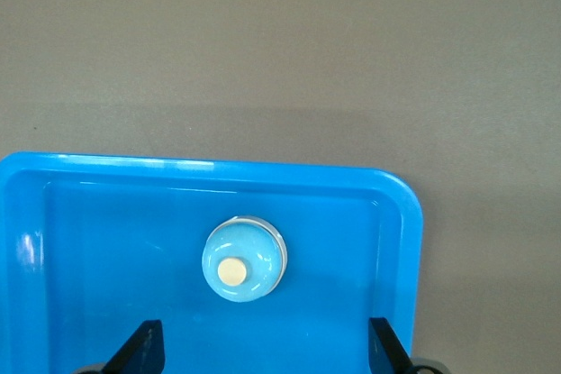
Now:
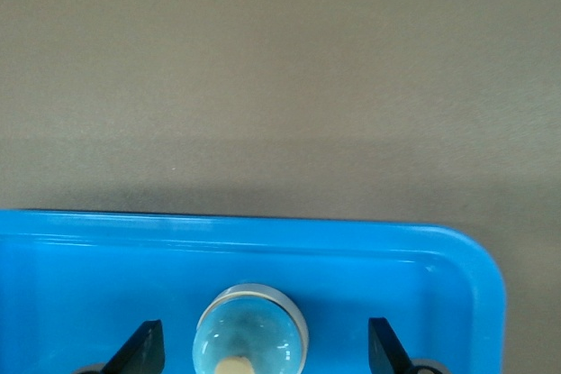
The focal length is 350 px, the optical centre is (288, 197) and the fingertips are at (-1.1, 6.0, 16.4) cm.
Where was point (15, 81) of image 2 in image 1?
[70, 58]
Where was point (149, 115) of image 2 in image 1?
[172, 87]
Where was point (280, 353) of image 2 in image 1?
[265, 264]
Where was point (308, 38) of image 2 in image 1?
[294, 32]
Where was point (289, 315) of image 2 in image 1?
[273, 237]
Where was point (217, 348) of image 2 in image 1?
[221, 253]
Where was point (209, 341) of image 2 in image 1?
[215, 249]
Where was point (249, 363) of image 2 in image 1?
[242, 264]
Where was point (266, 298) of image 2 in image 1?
[257, 224]
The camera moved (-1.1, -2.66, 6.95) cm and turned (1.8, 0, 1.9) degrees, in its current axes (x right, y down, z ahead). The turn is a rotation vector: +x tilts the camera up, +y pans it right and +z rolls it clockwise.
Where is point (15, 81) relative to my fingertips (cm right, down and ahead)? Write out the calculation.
In image 1: (70, 58)
Lens distortion: small
With the camera's turn undone = (70, 58) rotated by (-1.8, 0, -1.9) degrees = (68, 78)
Shift in x = 68 - 15 = 53 px
Pixels from centre = 68 - 288 = -220 px
Depth = (focal length · move right - pixels from centre · move ahead) / shift = (350 · (-1.1) - (-220) · 6.95) / 53 = (-385 - (-1529)) / 53 = 1144 / 53 = 21.6 cm
Right of the camera ≈ -17.1 cm
Down from the camera ≈ -7.2 cm
From the fingertips = (right, down, depth) - fingertips = (-17.1, -7.2, 21.6) - (-1.1, 6.0, 16.4) = (-16.0, -13.2, 5.2) cm
Would the fingertips close on that exact spot? no
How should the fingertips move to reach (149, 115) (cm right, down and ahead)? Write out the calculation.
In image 1: (172, 87)
Lens distortion: small
With the camera's turn undone = (172, 87) rotated by (-1.8, 0, -1.9) degrees = (170, 103)
Shift in x = 170 - 149 = 21 px
Pixels from centre = 170 - 288 = -118 px
Depth = (focal length · move right - pixels from centre · move ahead) / shift = (350 · (-1.1) - (-118) · 6.95) / 21 = (-385 - (-820.1)) / 21 = 435.1 / 21 = 20.7 cm
Right of the camera = (x - centre x) · depth / focal length = (149 - 288) · 20.7 / 350 = -8.2 cm
Down from the camera = (y - centre y) · depth / focal length = (115 - 197) · 20.7 / 350 = -4.8 cm
From the fingertips = (right, down, depth) - fingertips = (-8.2, -4.8, 20.7) - (-1.1, 6.0, 16.4) = (-7.1, -10.8, 4.3) cm
Would the fingertips close on that exact spot? no
